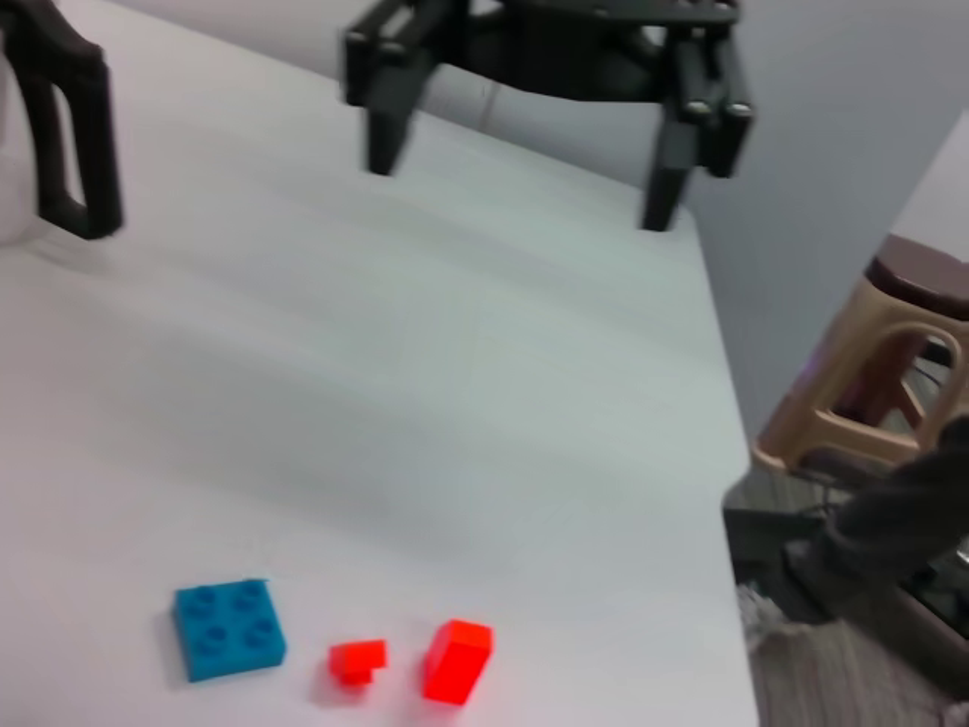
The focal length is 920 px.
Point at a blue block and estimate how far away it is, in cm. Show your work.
Location: (230, 635)
Edge pixels: (180, 637), (275, 618)
Apparent size = √((275 − 180)² + (637 − 618)²) = 97 px
True size ≈ 3.1 cm
Distance from the camera = focal length × true size / apparent size = 920 × 3.1 / 97 = 29.4 cm
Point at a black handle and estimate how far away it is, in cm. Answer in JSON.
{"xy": [49, 56], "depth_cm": 41.1}
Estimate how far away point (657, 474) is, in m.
0.479
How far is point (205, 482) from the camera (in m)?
0.373
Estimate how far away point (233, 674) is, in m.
0.306
